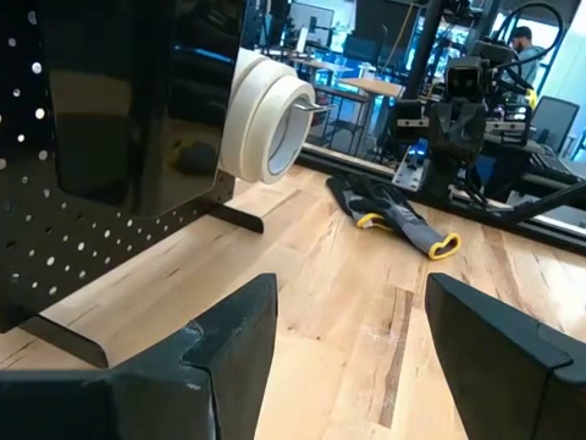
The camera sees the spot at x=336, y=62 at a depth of 4.242 metres.
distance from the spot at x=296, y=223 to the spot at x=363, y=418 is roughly 0.303 metres
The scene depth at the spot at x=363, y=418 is 0.280 metres.
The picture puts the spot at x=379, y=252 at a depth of 0.517 metres.
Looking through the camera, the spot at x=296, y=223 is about 0.545 metres away.
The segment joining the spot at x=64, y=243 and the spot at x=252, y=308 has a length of 0.251 metres.
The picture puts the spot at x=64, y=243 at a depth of 0.282 metres.
